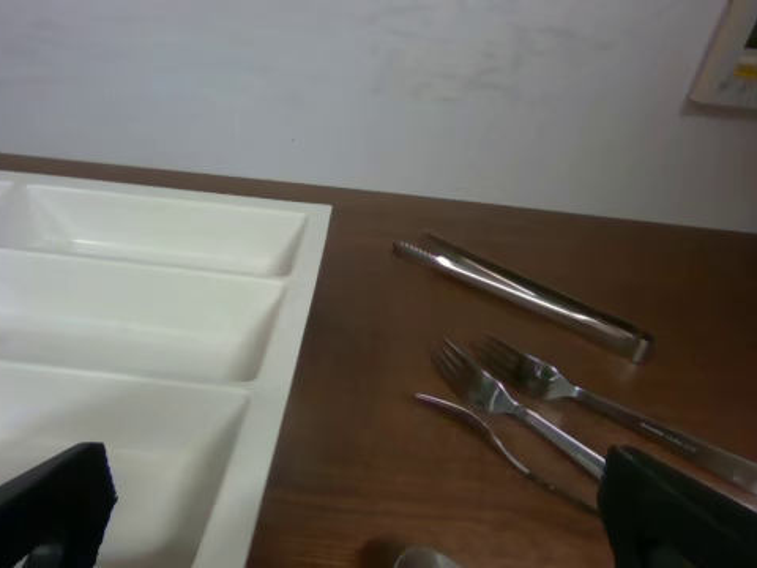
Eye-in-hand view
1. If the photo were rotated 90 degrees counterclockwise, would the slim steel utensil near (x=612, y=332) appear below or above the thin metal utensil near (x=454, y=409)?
Above
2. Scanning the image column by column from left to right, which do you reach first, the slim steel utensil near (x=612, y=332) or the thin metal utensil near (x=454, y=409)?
The thin metal utensil
